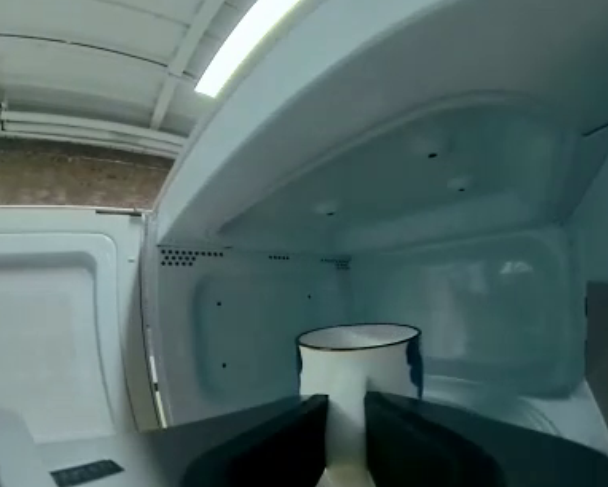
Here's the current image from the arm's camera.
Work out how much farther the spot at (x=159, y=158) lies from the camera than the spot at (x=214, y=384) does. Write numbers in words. two thousand four hundred ninety-two millimetres
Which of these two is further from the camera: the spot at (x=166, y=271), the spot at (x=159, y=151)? the spot at (x=159, y=151)
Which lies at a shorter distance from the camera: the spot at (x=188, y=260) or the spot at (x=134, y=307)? the spot at (x=134, y=307)
